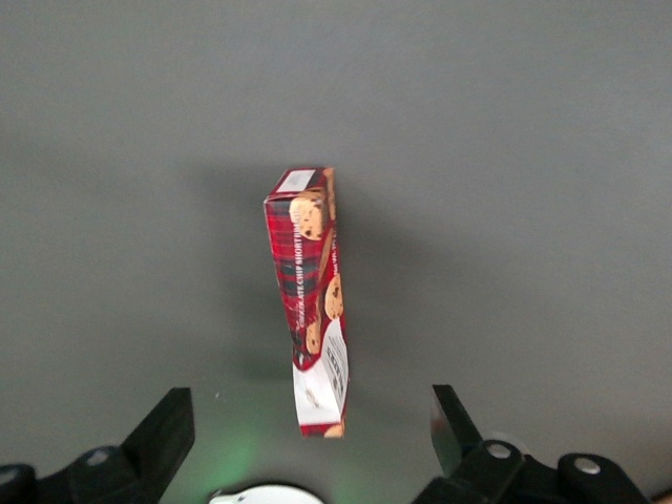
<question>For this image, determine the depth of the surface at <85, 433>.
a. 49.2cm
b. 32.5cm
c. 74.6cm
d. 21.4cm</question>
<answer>a</answer>
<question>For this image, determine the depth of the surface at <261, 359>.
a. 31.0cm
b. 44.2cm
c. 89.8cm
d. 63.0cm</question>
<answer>b</answer>
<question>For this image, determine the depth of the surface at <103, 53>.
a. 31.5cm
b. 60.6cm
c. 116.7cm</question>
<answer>a</answer>
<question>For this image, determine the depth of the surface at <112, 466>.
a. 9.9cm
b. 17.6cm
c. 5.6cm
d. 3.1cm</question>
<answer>a</answer>
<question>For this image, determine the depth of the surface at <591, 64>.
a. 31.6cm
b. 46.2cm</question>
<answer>a</answer>
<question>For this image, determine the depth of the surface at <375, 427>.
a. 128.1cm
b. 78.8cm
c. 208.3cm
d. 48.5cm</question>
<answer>d</answer>
